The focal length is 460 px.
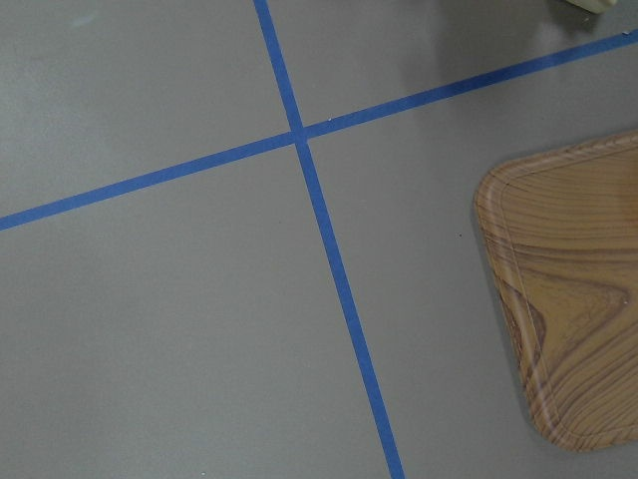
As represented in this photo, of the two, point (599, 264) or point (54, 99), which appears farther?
point (54, 99)

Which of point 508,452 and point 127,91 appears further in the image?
point 127,91

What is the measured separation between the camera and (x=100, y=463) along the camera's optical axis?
0.358m

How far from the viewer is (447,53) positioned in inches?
14.22

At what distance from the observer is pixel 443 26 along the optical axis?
36.2 centimetres

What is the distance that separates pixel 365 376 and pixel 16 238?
0.298 metres

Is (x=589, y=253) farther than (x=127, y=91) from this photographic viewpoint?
No

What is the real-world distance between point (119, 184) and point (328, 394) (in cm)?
23.3

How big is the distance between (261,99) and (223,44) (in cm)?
5.4

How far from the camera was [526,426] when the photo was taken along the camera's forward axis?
0.344 metres

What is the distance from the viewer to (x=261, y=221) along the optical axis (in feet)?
1.187

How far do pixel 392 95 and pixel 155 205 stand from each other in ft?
0.674

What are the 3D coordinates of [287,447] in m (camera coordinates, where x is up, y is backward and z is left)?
(-0.157, -0.352, 0.024)

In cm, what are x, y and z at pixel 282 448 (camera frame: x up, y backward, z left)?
(-15.8, -35.2, 2.8)

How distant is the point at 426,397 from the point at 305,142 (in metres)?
0.216

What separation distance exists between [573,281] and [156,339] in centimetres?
31.7

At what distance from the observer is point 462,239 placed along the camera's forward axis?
0.354 m

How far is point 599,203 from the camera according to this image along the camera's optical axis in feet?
1.110

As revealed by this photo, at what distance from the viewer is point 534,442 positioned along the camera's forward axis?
34.3cm

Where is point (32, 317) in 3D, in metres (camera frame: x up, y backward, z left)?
(-0.061, -0.366, 0.227)

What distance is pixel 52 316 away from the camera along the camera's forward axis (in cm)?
36.5
